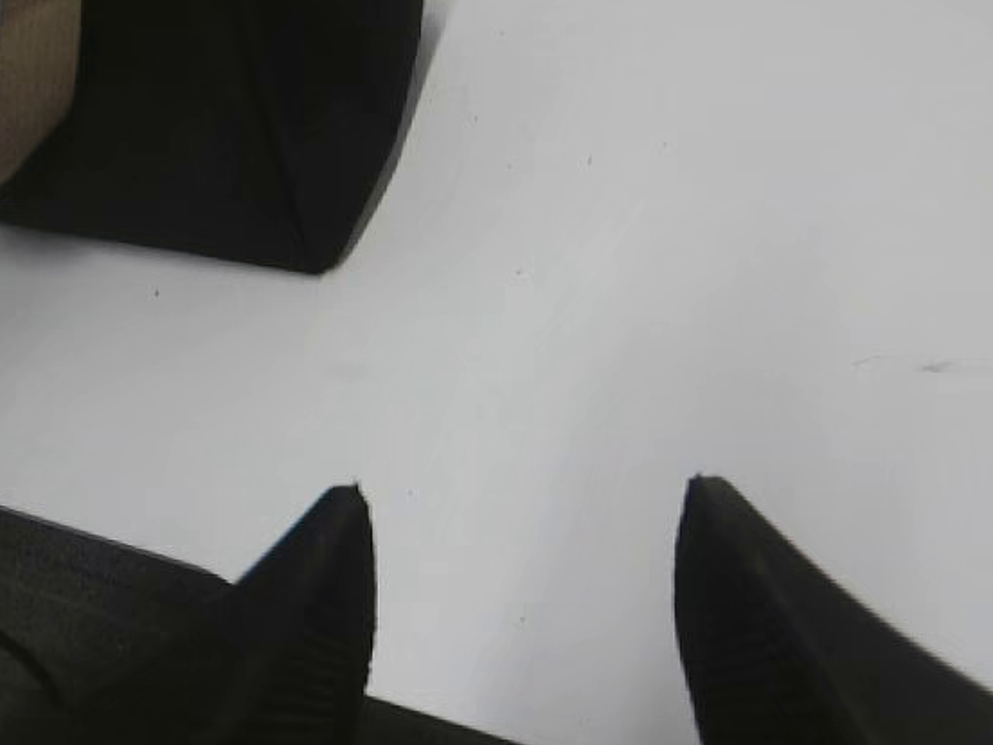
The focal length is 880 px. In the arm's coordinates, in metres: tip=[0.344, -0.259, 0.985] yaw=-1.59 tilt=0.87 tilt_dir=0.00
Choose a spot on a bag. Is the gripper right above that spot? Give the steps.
Bag: pixel (229, 132)
Where the gripper would land: (532, 692)
Error right in the picture ≈ -0.103 m
Error up in the picture ≈ 0.180 m
Picture right, in the arm's axes = (cos(yaw), sin(yaw)) = (cos(-1.59), sin(-1.59)) = (-0.019, -1.000)
Picture up, in the arm's axes = (-sin(yaw), cos(yaw)) = (1.000, -0.019)
Move = error right · picture right + error up · picture up = -0.103 · (-0.019, -1.000) + 0.180 · (1.000, -0.019) = (0.182, 0.100) m
Goal = tip + move = (0.344, -0.259) + (0.182, 0.100) = (0.526, -0.159) m
Length of the move = √(0.182² + 0.100²) = 0.208 m
Lined up (within 0.02 m)? 0.208 ≥ 0.02, so no
